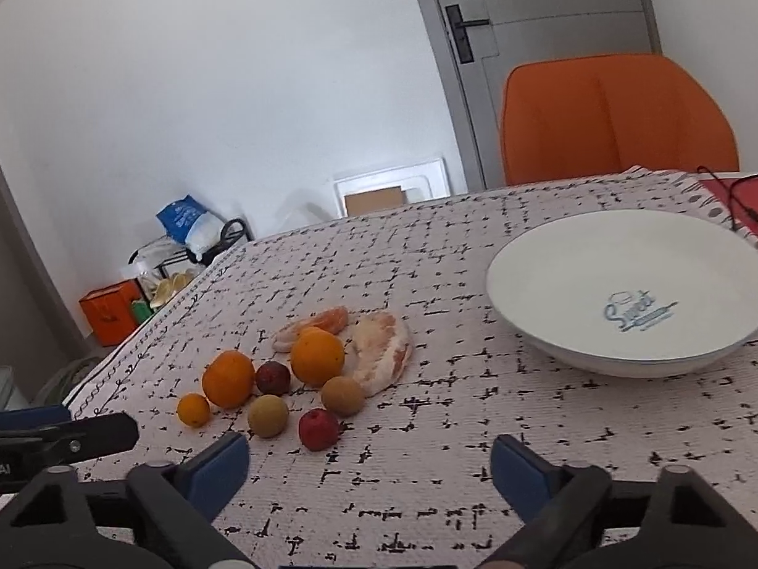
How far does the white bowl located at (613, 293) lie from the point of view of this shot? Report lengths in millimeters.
From the viewpoint of this photo, the white bowl located at (613, 293) is 304 mm away.
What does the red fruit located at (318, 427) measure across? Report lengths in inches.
The red fruit located at (318, 427) measures 1.0 in across.
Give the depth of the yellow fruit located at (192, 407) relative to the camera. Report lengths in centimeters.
The range from the camera to the yellow fruit located at (192, 407) is 31.7 cm.
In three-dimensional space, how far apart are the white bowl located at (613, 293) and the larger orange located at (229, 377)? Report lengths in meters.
The actual distance between the white bowl located at (613, 293) and the larger orange located at (229, 377) is close to 0.286 m.
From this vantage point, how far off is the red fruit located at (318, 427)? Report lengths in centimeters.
The range from the camera to the red fruit located at (318, 427) is 26.5 cm.
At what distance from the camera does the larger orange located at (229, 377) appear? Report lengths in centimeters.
The distance between the lens and the larger orange located at (229, 377) is 31.9 cm.
